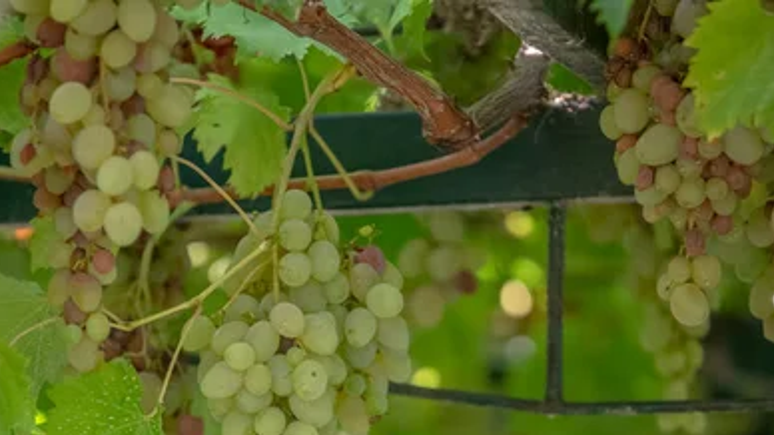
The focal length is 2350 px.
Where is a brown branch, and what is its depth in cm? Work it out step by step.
Position in the image: (386, 174)
Endpoints: (174, 202), (525, 126)
Apparent size = √((525 - 174)² + (202 - 126)²) = 359 px
True size ≈ 22.2 cm
Distance from the camera = focal length · true size / apparent size = 2350 · 22.2 / 359 = 145.3 cm
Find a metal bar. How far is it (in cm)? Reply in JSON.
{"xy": [354, 138], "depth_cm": 150.1}
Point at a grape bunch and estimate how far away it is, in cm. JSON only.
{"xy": [298, 370], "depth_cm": 118.8}
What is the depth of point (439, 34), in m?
1.62
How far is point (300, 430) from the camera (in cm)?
119.0
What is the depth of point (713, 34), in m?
1.14
